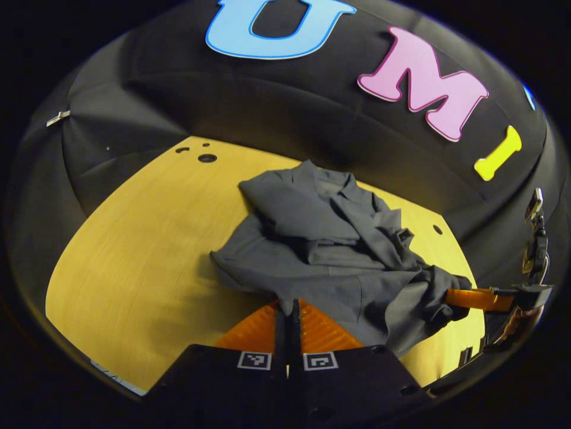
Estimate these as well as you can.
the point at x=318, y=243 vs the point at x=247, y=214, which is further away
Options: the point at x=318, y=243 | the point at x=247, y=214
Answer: the point at x=247, y=214
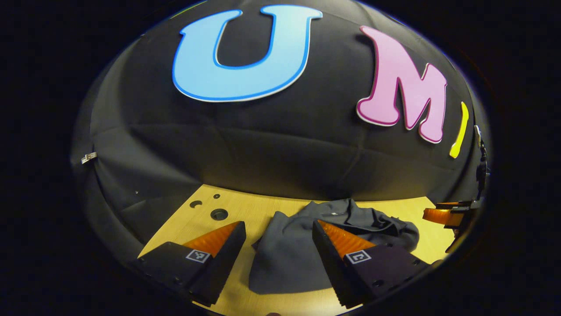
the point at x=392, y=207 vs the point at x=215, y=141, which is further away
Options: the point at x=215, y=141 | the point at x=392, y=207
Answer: the point at x=392, y=207
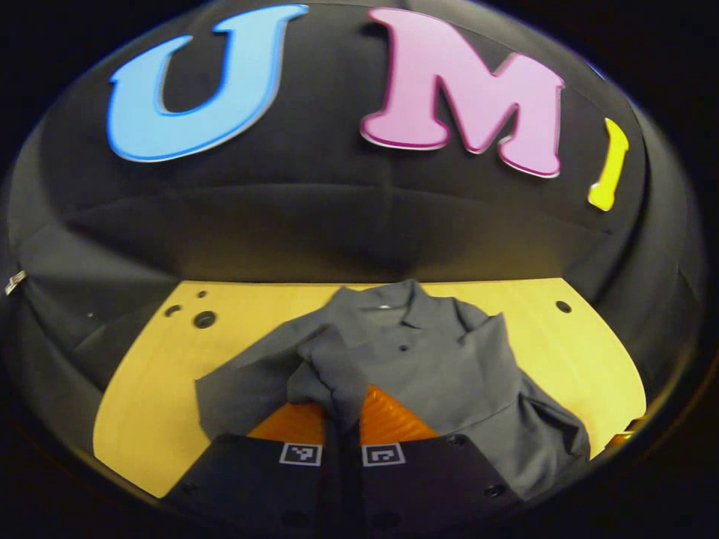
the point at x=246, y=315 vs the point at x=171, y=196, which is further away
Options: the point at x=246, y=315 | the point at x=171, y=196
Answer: the point at x=246, y=315
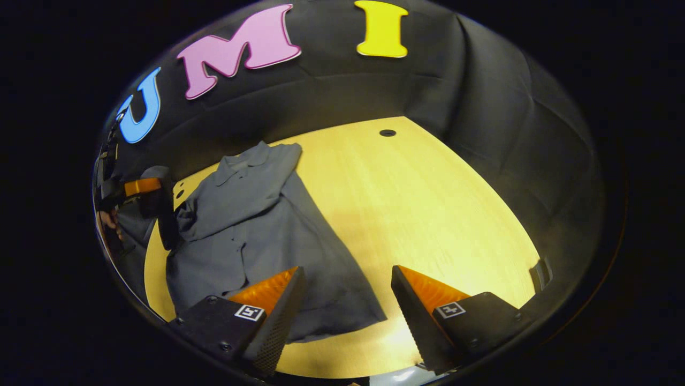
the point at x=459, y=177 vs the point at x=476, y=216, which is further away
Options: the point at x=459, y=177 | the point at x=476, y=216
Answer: the point at x=459, y=177
